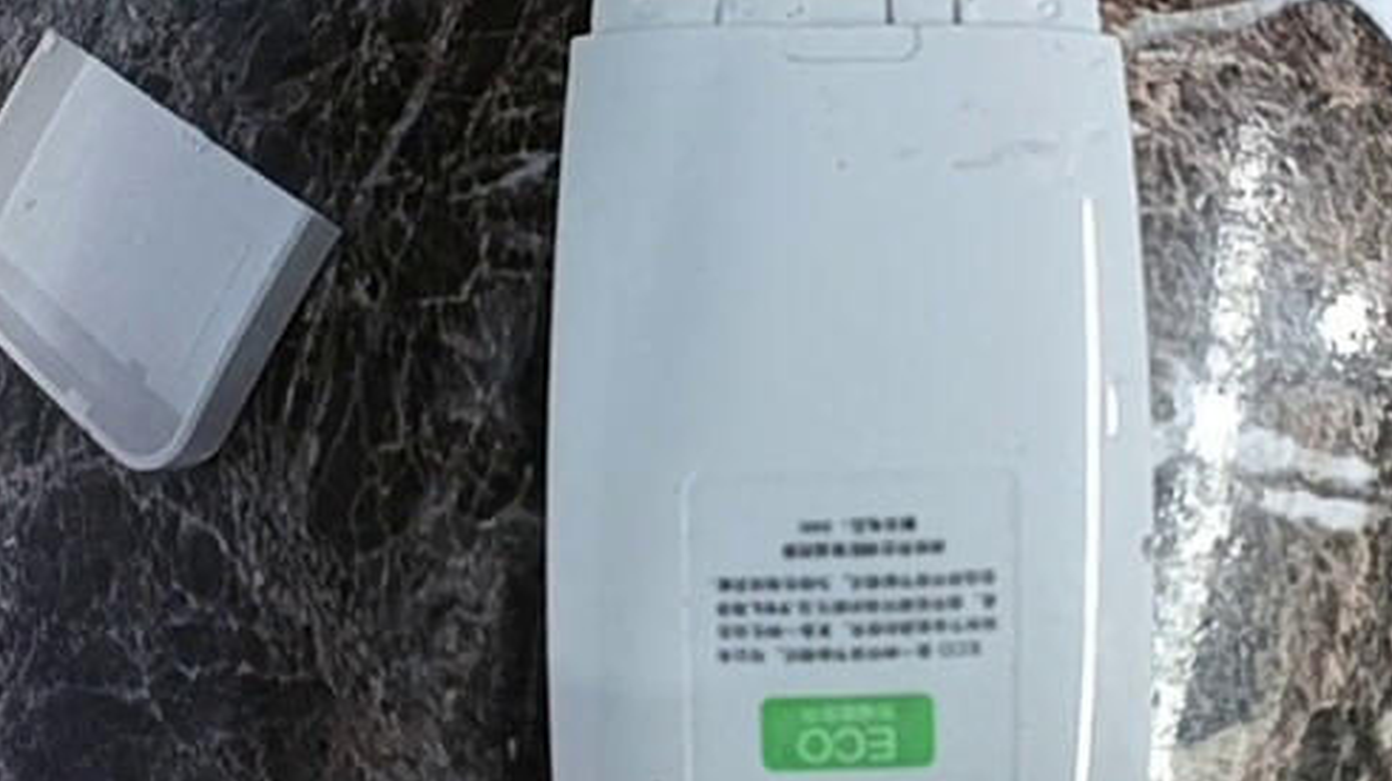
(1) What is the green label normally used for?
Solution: It is normally used to point out an eco or energy-saving feature.
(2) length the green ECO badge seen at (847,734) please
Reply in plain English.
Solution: Maybe 1.5 cm.
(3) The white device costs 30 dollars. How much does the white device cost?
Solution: The white device costs 30 dollars.
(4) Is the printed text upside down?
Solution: Yes, the printed text is upside down.
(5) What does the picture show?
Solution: A white plastic device with a green ECO label lies on a dark marbled surface, with a smaller white plastic piece to its left.
